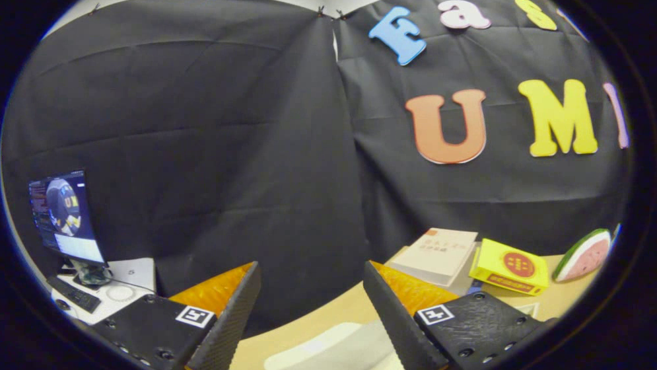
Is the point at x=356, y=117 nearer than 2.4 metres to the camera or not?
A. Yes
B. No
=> A
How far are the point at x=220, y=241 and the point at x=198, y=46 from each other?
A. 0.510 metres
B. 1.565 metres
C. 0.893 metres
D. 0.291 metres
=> C
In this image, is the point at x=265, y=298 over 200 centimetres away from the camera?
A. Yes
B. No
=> B
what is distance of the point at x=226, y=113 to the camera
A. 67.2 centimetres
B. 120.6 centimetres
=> A
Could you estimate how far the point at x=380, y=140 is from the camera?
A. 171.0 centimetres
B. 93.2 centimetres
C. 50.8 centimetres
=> B
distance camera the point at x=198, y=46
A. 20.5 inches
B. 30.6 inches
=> A
